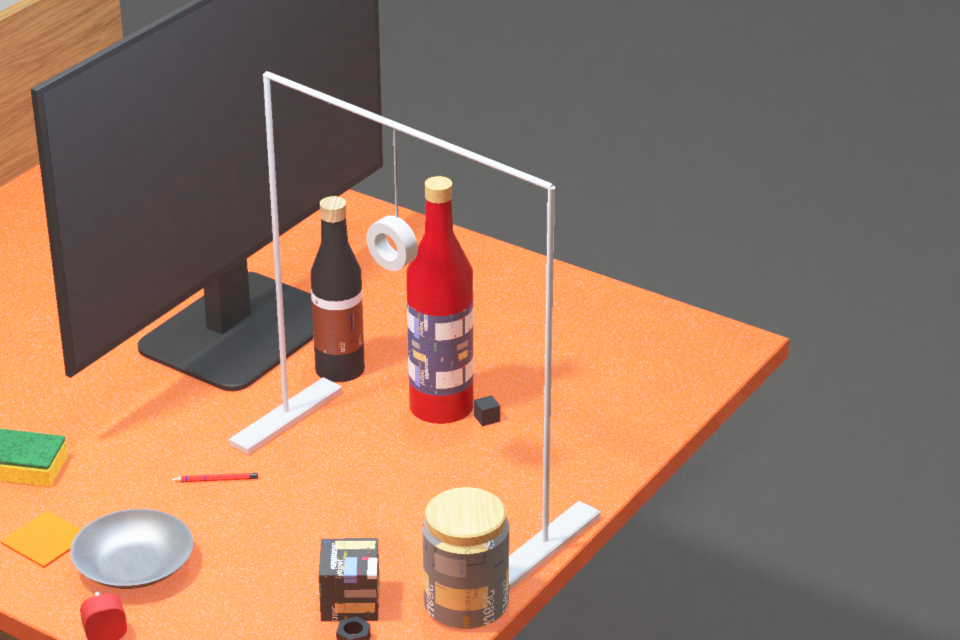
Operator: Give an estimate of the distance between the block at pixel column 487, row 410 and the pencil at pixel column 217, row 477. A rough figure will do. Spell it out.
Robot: one foot
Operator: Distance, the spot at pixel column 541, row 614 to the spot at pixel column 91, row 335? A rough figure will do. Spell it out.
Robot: four feet
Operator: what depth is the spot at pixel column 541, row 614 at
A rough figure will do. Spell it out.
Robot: twelve feet
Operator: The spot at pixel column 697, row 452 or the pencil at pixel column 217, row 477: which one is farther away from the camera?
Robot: the spot at pixel column 697, row 452
